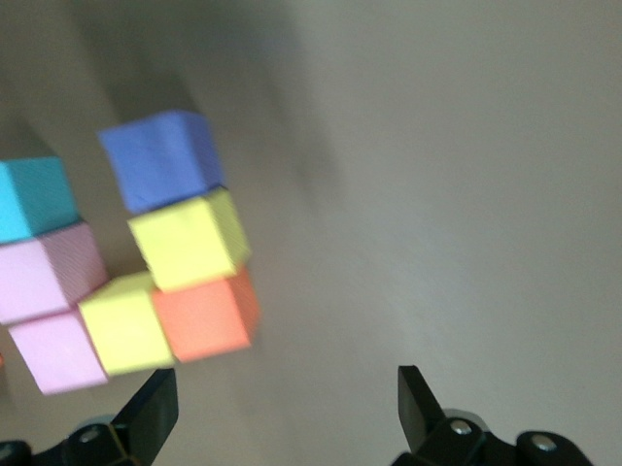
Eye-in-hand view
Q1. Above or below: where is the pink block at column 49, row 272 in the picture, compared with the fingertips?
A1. above

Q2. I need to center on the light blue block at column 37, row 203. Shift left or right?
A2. left

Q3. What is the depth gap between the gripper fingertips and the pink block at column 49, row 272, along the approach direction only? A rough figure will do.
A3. 14cm

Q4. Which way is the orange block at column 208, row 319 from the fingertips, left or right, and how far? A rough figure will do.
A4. 7cm to the left

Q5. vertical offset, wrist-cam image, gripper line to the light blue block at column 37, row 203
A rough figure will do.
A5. 7cm up

